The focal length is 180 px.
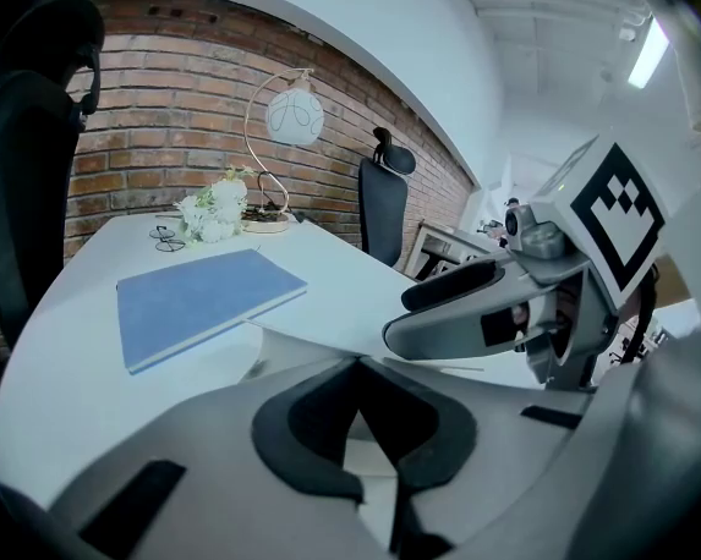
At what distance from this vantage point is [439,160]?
4.229 ft

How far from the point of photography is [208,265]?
9.30 inches

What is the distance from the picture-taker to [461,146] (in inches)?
46.11

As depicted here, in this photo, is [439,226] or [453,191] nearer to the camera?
[439,226]

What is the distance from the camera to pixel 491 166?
6.366 ft

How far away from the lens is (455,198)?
6.247ft

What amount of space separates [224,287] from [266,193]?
560 mm

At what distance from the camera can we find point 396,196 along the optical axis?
88.5 cm

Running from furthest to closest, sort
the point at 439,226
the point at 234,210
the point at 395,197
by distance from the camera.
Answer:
the point at 439,226 → the point at 395,197 → the point at 234,210

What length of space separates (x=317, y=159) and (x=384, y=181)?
306 millimetres

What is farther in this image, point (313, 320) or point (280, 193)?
point (280, 193)

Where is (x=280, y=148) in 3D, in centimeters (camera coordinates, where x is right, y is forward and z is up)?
(-25.8, 56.7, 47.7)

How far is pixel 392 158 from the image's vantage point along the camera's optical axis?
714 mm

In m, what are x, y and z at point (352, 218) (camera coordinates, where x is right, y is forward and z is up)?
(0.013, 0.987, 0.340)

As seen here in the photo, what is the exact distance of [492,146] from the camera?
1.726 meters

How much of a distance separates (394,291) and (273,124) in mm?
428

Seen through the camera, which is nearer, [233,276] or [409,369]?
[409,369]

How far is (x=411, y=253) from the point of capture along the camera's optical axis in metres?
1.741

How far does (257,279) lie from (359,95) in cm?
91.0

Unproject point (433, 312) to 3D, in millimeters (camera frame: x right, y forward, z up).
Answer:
(48, 101, -19)

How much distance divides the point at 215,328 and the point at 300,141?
16.42 inches

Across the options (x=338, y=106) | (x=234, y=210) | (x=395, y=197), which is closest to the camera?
(x=234, y=210)

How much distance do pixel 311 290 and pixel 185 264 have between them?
0.635 feet
